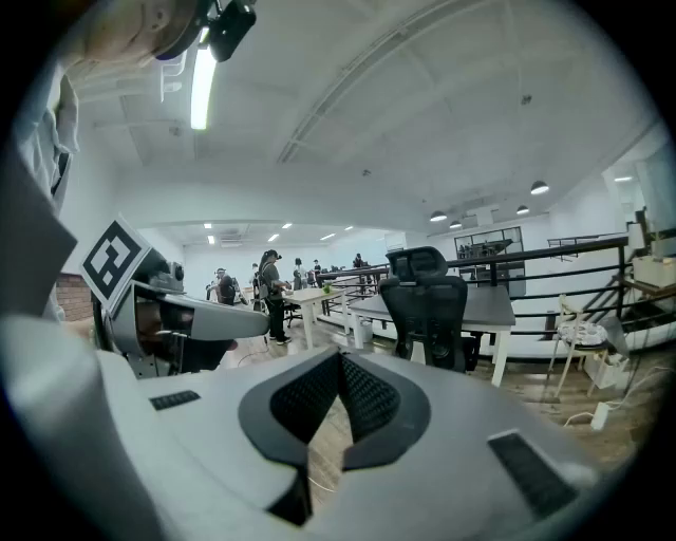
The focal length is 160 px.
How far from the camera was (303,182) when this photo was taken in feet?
9.700

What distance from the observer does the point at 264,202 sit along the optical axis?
2.601m

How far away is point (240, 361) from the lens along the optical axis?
5.906 ft

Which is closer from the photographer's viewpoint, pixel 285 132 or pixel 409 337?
pixel 409 337

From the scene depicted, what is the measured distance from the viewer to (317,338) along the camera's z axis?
243.9cm

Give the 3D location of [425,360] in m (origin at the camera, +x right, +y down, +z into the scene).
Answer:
(0.474, 0.518, 0.741)

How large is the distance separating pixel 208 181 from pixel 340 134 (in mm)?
2405

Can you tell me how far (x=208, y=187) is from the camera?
2.046m

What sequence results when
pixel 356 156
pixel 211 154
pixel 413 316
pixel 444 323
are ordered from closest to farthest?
pixel 444 323 < pixel 413 316 < pixel 211 154 < pixel 356 156

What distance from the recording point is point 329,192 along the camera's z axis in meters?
3.281

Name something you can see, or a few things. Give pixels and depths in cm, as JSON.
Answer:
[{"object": "chair", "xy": [425, 306], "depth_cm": 77.1}]

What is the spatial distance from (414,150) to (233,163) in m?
3.484

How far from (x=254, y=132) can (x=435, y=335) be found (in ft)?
10.910

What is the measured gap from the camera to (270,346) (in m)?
2.287

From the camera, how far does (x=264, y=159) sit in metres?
2.480

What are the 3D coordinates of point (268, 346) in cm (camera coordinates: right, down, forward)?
(-113.8, 127.8, 229.8)

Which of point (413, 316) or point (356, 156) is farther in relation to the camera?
point (356, 156)

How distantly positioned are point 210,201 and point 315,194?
6.447 feet
